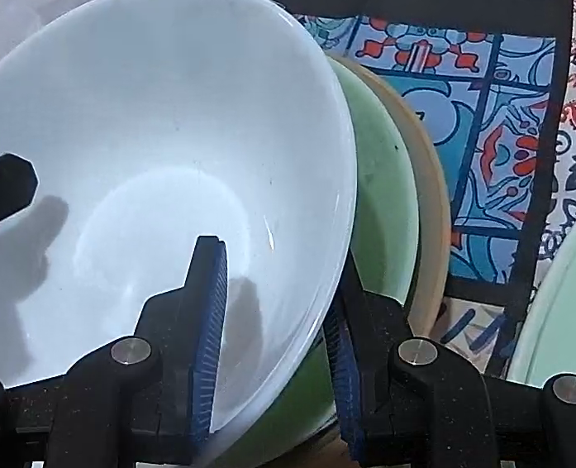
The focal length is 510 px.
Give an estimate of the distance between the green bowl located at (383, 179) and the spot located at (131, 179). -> approximately 8.4cm
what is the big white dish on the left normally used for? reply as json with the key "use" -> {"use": "holding or serving food"}
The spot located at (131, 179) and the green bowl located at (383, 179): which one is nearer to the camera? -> the green bowl
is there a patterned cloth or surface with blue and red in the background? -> yes, there's a blue and red pattern behind the dishes.
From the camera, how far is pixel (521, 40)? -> approximately 18.9cm
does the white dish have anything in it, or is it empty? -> it's empty
